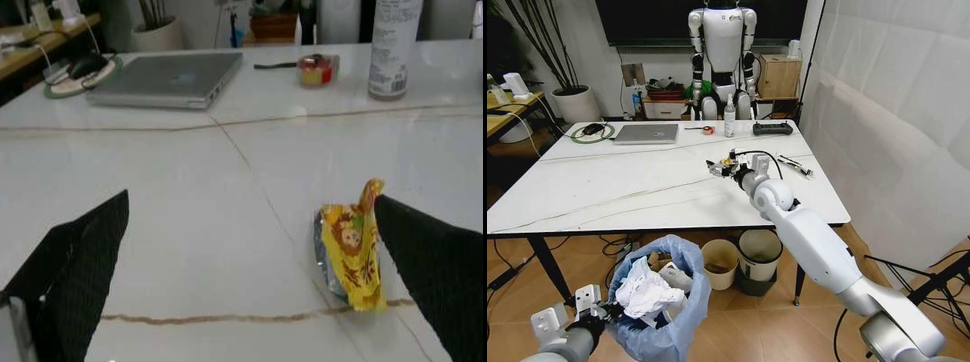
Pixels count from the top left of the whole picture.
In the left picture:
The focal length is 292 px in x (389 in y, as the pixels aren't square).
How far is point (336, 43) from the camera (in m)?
0.681
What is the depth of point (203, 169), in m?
0.419
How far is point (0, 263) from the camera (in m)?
0.369
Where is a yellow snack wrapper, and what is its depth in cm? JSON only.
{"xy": [350, 251], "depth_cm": 26.1}
